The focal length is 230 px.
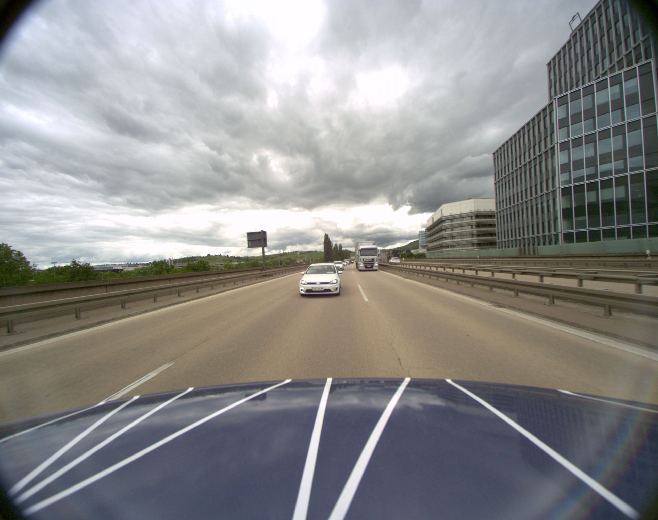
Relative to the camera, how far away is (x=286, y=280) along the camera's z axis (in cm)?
1980

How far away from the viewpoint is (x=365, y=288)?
13.2 m

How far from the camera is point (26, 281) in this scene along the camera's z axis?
195 feet

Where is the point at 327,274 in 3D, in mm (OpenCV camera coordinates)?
(-130, 565, 10643)

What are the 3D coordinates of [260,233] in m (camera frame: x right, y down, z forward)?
(-7.24, -3.04, 23.91)

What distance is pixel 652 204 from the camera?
3623 centimetres

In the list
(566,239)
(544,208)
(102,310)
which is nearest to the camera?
(102,310)

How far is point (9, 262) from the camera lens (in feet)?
188

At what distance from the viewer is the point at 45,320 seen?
5570mm

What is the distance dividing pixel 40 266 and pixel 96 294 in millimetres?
91888

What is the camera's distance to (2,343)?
5.06 m

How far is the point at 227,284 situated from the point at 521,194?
6785cm

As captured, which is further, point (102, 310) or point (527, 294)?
point (102, 310)

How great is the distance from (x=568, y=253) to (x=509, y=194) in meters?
47.8

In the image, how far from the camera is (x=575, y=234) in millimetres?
42402

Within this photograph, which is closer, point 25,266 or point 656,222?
point 656,222

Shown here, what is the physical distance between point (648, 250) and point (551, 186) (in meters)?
39.0

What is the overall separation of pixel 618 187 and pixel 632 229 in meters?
7.29

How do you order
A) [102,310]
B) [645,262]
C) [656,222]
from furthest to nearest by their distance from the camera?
[656,222]
[645,262]
[102,310]

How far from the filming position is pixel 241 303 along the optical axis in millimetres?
9734

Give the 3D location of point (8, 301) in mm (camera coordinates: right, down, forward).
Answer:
(-8103, 962, 5814)

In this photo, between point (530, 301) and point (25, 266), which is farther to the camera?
point (25, 266)

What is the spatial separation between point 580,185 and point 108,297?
64.9 m
